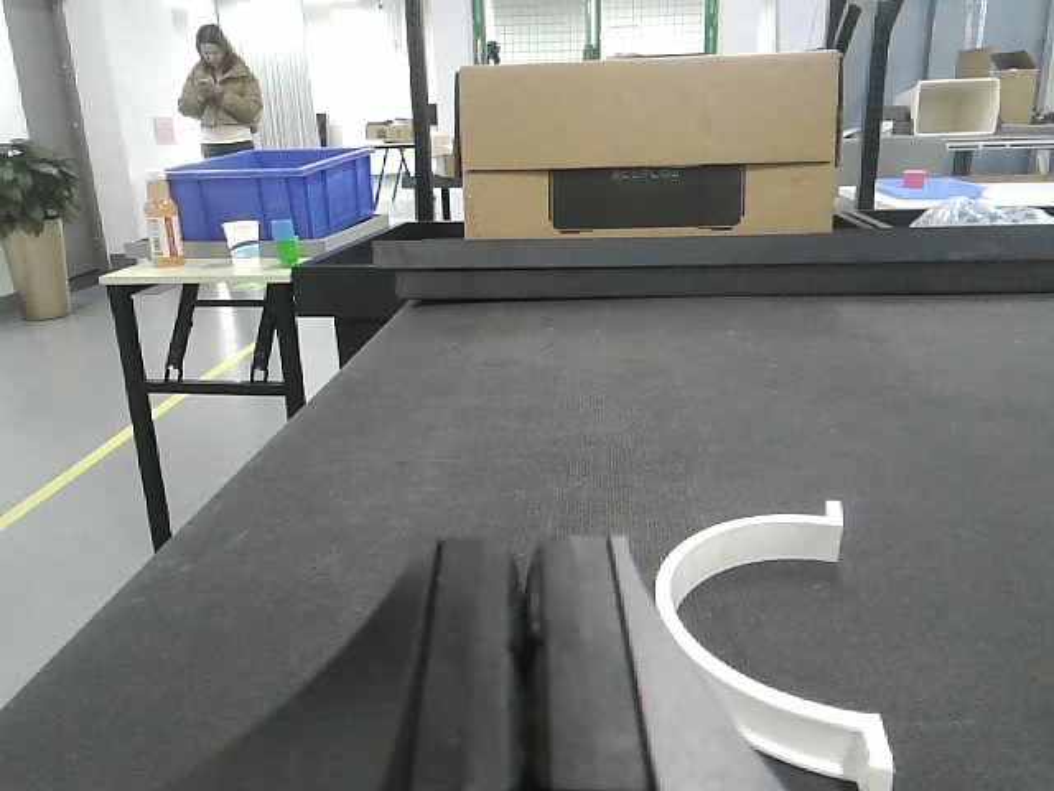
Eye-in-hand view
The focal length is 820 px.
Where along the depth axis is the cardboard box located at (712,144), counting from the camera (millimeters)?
The camera is 1007 mm from the cardboard box located at (712,144).
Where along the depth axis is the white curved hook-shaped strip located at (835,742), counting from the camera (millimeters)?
The camera is 306 mm from the white curved hook-shaped strip located at (835,742).
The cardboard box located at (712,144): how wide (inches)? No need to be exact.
Around 8 in across.
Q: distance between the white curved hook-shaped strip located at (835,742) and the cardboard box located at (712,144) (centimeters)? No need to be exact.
About 82 cm, straight-line.
